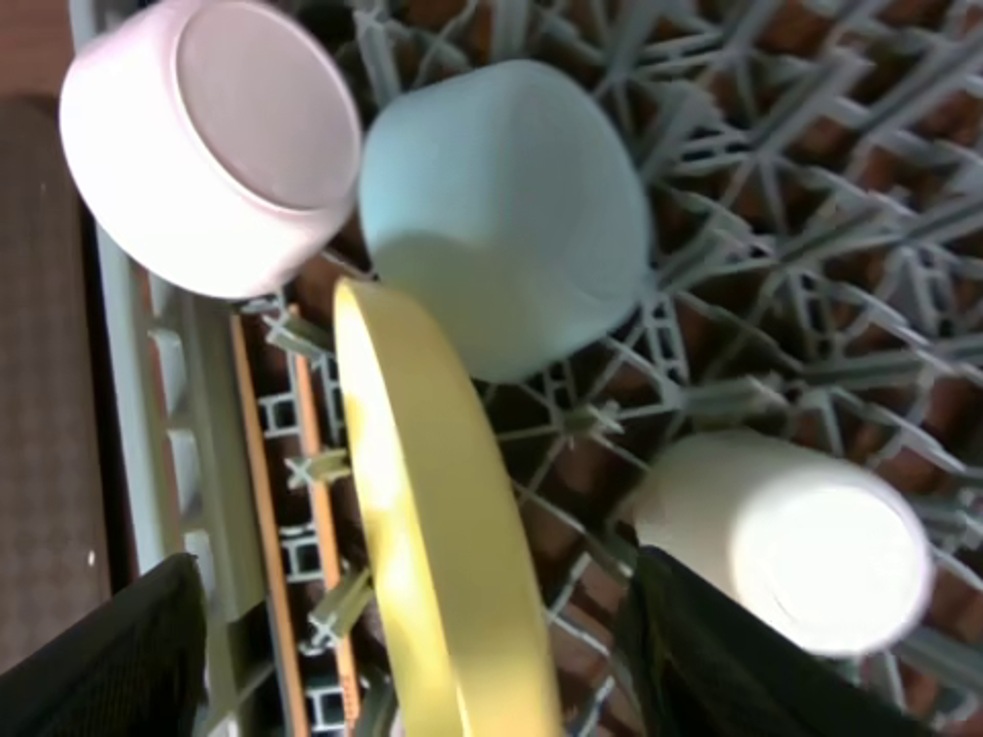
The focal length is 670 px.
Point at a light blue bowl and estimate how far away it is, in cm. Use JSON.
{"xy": [502, 205], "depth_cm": 21.1}
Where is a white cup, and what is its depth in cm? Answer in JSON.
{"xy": [779, 543], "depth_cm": 19.8}
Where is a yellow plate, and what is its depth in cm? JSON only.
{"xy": [420, 410], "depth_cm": 13.8}
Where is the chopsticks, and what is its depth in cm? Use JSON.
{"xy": [252, 451], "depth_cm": 31.0}
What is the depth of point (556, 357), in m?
0.239
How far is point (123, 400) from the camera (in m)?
0.234
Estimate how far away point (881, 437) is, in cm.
28.7
